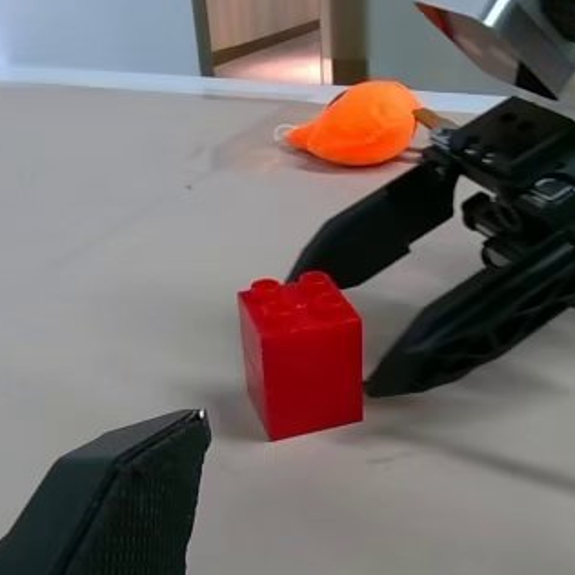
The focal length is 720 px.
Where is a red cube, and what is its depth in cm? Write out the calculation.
Pixel: (299, 326)
Edge pixels: (296, 282), (312, 432)
Size in pixels = sqrt((312 - 296)^2 + (432 - 282)^2) = 151 px
Physical size ≈ 4.7 cm
Depth = focal length * physical size / size in pixels = 720 * 4.7 / 151 = 22.4 cm
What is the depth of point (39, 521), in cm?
6.8
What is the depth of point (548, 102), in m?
0.232
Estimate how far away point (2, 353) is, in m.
0.262
